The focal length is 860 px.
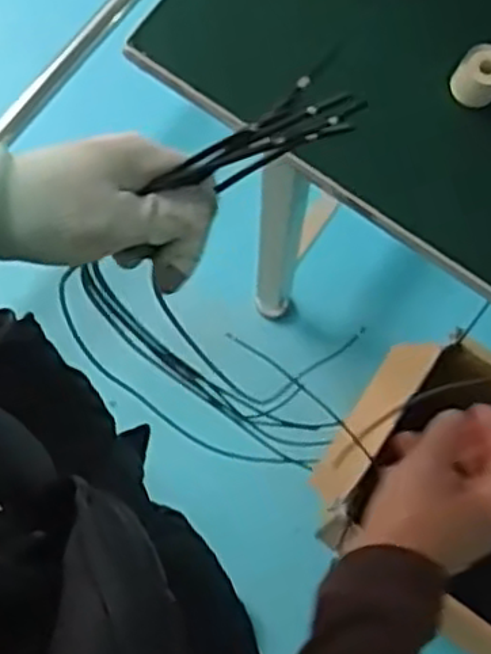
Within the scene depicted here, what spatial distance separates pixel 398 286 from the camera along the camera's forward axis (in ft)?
4.060

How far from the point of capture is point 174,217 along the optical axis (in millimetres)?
394

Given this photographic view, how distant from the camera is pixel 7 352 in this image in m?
0.441

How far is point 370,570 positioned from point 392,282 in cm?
86.1

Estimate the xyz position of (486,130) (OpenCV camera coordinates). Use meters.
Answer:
(0.176, -0.144, 0.617)

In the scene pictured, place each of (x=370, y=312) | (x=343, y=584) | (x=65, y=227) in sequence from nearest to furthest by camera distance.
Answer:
(x=65, y=227), (x=343, y=584), (x=370, y=312)

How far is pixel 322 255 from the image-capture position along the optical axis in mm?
1247

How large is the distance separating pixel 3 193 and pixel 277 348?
0.951 metres

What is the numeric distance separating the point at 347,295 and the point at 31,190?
0.943 metres

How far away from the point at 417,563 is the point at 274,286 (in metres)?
0.855

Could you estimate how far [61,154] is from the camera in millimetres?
384

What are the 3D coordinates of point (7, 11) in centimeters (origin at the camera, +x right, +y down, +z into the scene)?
(-42.4, -56.2, 151.2)

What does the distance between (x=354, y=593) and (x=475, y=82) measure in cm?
36.0

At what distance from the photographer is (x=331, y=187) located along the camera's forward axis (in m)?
0.593

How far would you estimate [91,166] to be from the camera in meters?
0.379

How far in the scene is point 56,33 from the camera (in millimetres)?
1525

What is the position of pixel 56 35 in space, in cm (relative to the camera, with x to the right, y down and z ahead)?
(-34.0, -52.4, 152.8)

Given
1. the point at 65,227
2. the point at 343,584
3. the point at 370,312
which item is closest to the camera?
the point at 65,227

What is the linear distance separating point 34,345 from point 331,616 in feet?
0.671

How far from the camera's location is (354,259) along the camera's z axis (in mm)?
1242

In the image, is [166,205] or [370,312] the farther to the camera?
[370,312]
